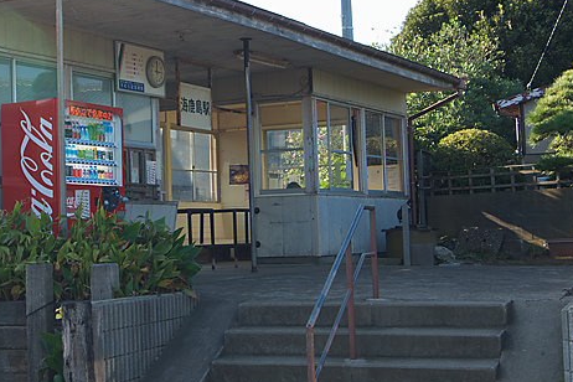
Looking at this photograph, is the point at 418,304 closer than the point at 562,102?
Yes

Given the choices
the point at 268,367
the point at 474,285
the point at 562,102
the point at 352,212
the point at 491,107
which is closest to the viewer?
the point at 268,367

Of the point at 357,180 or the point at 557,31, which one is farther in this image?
the point at 557,31

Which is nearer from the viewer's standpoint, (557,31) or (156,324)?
(156,324)

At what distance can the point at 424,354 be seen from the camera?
6.26m

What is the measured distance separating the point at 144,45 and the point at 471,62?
21742 mm

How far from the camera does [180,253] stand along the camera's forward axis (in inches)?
292

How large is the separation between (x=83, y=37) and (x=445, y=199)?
926 centimetres

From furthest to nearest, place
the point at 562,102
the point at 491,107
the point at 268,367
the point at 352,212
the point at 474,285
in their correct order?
the point at 491,107 > the point at 562,102 > the point at 352,212 > the point at 474,285 > the point at 268,367

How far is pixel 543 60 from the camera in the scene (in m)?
33.8

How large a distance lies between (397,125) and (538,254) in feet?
11.7

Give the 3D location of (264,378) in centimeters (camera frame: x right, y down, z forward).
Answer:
(-17, 147, 642)

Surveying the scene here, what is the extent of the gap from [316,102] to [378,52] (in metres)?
1.25

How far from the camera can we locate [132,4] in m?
8.64

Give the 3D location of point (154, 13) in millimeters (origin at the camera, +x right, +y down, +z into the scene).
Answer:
(-1455, -1962, 9049)

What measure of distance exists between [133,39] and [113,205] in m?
2.39

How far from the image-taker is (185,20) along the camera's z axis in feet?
31.0

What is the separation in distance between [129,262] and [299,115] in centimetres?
629

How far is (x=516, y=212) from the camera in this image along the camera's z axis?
631 inches

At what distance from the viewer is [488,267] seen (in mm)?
11522

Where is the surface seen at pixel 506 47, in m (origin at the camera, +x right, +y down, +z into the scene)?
(9.37, -6.10, 34.67)

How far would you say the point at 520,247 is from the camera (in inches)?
614

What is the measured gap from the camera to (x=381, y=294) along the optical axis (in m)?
7.60
